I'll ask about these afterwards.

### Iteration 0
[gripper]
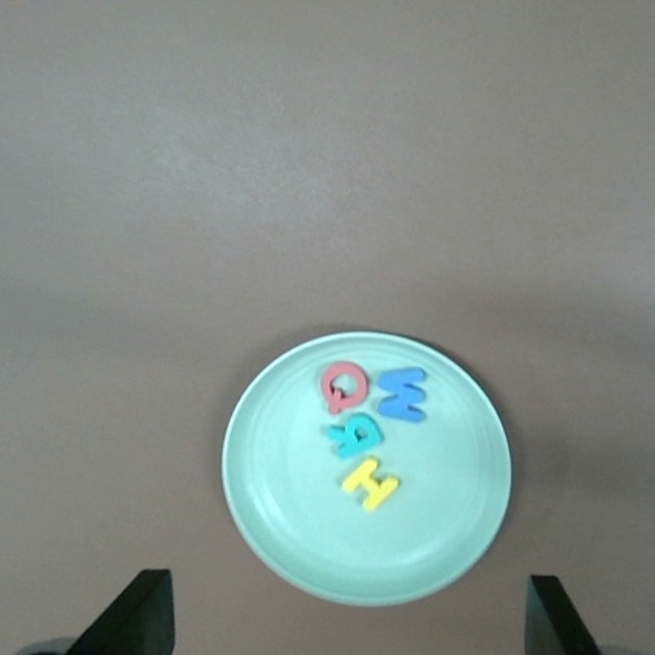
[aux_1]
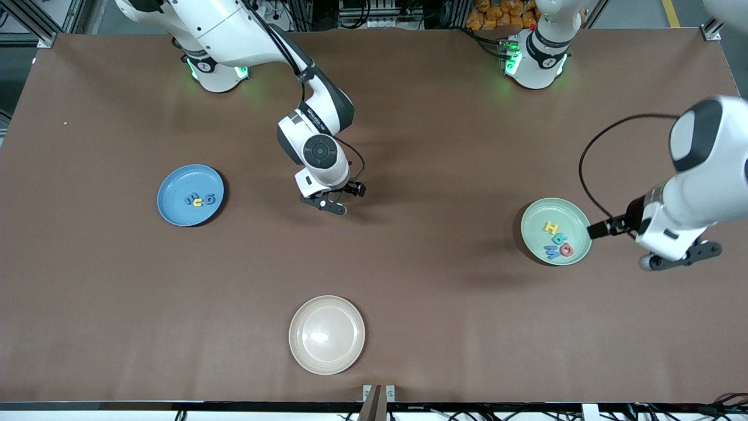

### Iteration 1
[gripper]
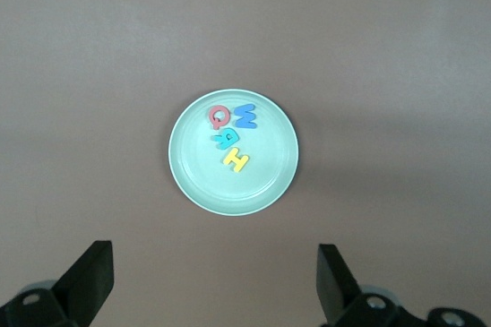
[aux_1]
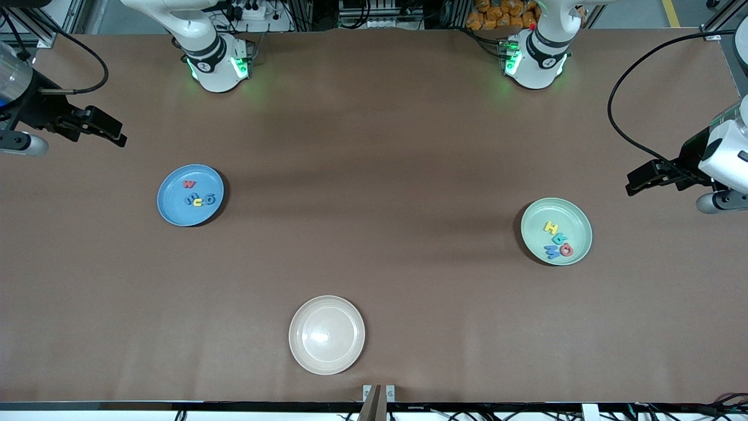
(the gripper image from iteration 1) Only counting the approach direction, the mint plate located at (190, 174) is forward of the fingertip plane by 39.0 centimetres.
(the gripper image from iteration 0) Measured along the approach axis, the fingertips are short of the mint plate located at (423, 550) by 27.2 centimetres.
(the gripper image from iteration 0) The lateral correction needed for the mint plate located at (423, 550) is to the right.
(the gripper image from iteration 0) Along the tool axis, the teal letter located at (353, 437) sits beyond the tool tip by 26.2 centimetres.
